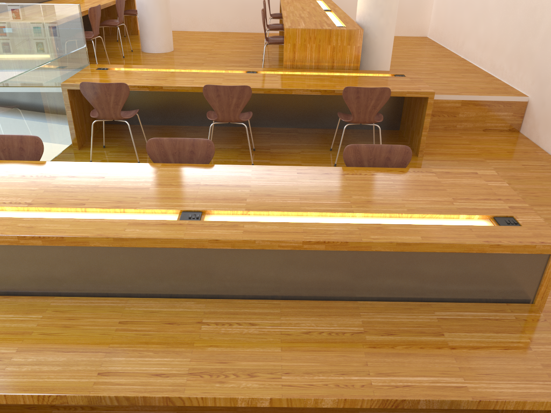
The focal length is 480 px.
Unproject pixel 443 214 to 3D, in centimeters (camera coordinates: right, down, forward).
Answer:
(77, 4, 218)

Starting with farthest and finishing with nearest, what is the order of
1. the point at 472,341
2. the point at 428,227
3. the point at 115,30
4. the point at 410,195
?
the point at 115,30 → the point at 410,195 → the point at 428,227 → the point at 472,341

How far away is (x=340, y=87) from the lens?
13.5ft

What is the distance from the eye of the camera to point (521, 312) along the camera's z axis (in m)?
2.07

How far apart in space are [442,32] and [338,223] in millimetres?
6426

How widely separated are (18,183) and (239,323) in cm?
133

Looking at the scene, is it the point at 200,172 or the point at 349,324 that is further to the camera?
the point at 200,172

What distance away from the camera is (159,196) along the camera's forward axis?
2.28 m

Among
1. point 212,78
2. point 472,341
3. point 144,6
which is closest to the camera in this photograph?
point 472,341

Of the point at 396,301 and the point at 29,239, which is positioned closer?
the point at 29,239

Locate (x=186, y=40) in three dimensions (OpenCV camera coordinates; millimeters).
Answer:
(-1352, -2543, 7287)

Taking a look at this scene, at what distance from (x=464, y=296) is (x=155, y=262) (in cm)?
137

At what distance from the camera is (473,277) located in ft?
6.81

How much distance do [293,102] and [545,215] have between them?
2.53m

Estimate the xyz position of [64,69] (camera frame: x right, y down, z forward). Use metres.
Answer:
(-1.87, -1.21, 4.23)

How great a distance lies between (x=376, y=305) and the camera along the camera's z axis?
209cm

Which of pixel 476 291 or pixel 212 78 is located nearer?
pixel 476 291

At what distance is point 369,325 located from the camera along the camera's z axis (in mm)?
1980

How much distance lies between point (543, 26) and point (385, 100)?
210cm

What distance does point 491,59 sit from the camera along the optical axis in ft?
18.9

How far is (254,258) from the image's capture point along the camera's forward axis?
79.6 inches

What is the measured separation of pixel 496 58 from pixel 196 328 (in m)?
5.20

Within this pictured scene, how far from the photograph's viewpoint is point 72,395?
5.39ft
